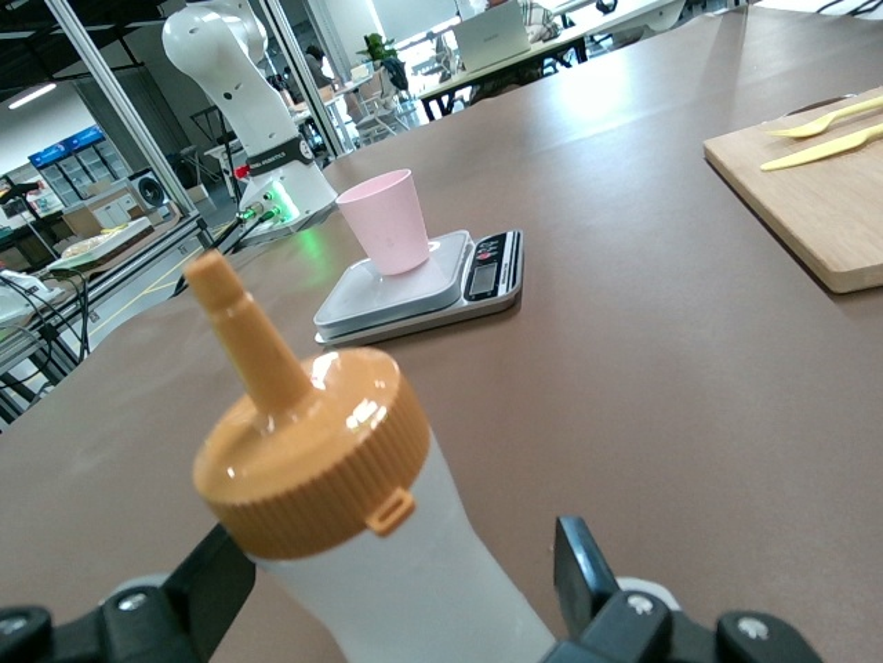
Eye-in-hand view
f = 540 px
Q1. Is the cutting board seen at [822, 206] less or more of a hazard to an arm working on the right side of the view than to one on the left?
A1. more

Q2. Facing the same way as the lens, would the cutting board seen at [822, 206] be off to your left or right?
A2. right

